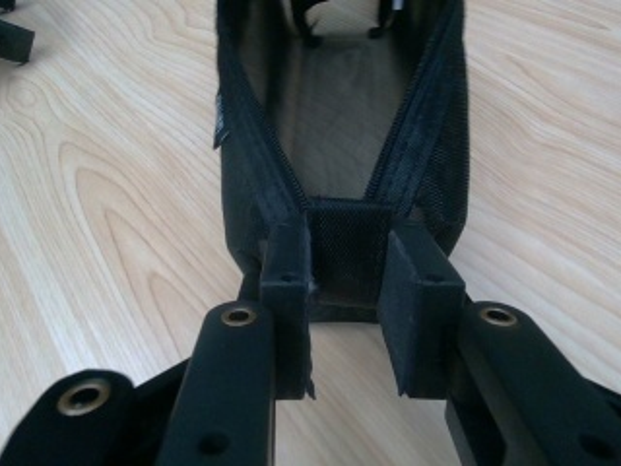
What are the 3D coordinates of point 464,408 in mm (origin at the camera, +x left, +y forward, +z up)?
(-27, 73, -30)

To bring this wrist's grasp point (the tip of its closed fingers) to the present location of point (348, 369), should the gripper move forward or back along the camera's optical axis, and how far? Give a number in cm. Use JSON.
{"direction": "forward", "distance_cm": 3.9}

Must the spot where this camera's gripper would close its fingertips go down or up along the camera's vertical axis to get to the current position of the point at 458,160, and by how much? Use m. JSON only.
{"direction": "up", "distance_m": 0.026}

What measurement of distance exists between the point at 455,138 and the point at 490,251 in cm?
7.7

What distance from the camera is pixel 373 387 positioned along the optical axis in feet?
0.484

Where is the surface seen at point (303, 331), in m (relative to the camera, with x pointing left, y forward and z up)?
(0.001, 0.076, -0.018)

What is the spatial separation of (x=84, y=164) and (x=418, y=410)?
207 mm

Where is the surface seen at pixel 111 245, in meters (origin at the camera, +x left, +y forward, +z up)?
(0.093, 0.195, -0.006)

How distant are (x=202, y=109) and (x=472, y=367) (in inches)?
8.64

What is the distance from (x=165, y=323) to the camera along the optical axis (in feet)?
0.557

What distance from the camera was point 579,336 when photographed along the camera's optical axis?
5.92 inches

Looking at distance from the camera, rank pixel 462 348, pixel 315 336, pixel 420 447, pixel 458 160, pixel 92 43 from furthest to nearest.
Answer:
1. pixel 92 43
2. pixel 315 336
3. pixel 420 447
4. pixel 458 160
5. pixel 462 348

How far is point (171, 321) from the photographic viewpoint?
0.557 ft

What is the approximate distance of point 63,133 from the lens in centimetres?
24.7

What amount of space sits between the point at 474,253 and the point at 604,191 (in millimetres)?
67

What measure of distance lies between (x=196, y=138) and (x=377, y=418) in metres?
0.168

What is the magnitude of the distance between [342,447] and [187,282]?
0.296ft

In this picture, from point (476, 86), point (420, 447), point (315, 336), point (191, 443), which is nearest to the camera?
point (191, 443)

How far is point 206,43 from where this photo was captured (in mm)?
285

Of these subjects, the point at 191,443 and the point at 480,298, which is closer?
the point at 191,443

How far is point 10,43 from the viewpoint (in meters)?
0.280

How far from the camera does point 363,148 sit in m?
0.211

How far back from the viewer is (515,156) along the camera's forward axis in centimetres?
20.0

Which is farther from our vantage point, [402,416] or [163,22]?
[163,22]

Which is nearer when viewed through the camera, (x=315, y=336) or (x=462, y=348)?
(x=462, y=348)

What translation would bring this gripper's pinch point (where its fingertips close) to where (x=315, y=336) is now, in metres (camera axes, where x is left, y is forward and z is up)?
(0.005, 0.048, -0.033)

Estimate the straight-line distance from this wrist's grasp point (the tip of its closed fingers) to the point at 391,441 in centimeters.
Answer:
6.9
